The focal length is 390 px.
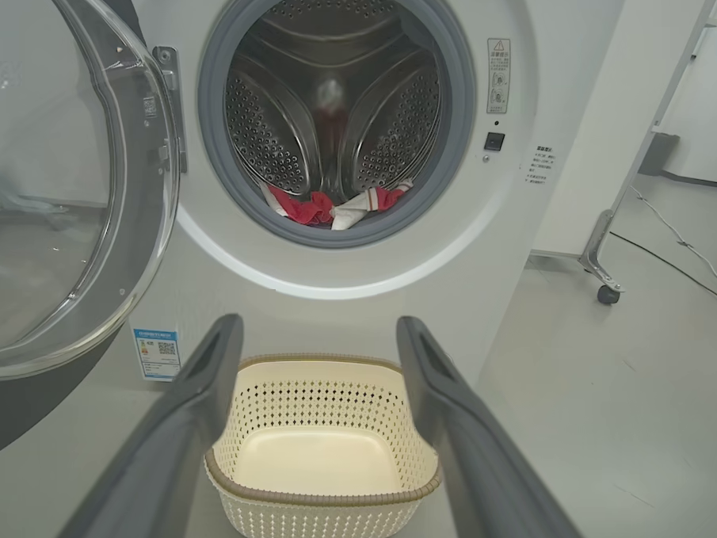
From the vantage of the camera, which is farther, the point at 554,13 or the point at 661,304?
the point at 661,304

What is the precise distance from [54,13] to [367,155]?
0.577 m

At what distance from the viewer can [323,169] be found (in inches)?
30.96

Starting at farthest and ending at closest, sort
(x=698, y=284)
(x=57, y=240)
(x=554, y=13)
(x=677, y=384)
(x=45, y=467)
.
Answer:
(x=698, y=284)
(x=677, y=384)
(x=45, y=467)
(x=554, y=13)
(x=57, y=240)

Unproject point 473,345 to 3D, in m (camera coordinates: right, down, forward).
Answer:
(0.182, 0.124, 0.633)

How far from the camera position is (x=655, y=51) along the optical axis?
0.968m

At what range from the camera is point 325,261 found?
552 mm

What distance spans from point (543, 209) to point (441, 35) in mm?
248

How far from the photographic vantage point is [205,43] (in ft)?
1.386

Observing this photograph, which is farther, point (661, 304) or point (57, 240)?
point (661, 304)

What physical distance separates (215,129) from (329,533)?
0.491 m

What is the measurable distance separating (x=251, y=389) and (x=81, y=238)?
0.321 metres

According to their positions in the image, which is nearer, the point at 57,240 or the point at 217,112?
the point at 57,240

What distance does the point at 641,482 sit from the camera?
0.633m

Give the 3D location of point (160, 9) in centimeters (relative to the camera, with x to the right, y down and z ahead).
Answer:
(-20.9, -27.5, 40.0)

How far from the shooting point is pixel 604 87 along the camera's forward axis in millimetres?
1003

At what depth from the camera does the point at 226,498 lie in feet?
1.224

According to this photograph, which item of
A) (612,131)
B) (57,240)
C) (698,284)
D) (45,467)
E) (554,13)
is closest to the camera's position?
(57,240)

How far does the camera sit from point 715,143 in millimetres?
2803

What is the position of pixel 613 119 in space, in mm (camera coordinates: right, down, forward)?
(649, -382, 1049)

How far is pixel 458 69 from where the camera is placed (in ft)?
1.467

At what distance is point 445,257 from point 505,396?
376 millimetres

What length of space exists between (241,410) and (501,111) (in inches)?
20.53
